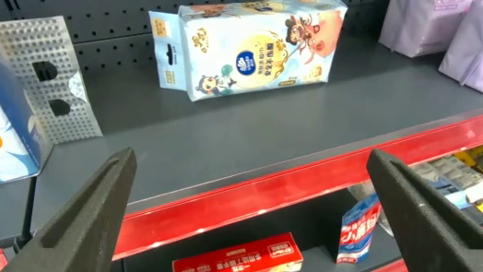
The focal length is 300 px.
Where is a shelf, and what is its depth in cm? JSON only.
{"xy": [306, 120], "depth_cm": 37.7}
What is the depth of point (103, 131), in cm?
37.2
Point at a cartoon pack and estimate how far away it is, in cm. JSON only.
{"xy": [250, 46], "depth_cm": 37.4}
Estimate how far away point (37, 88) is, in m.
0.308
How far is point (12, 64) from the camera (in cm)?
28.7
